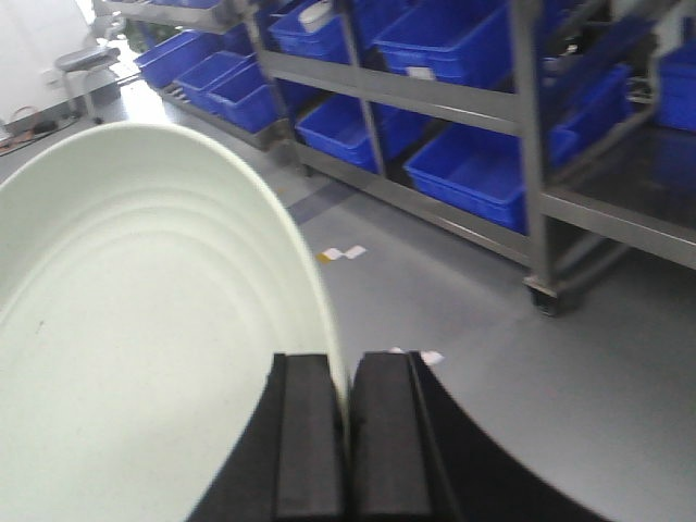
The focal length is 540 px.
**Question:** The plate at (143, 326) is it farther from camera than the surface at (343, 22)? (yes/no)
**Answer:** No.

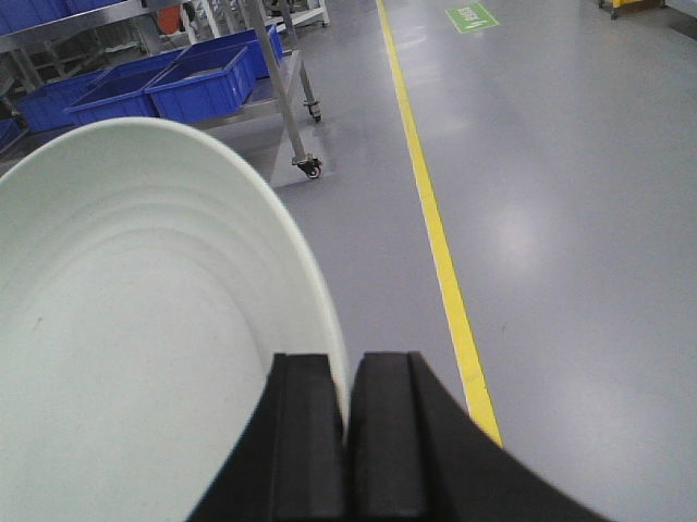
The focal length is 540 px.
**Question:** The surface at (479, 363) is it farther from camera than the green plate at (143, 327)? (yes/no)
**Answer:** Yes.

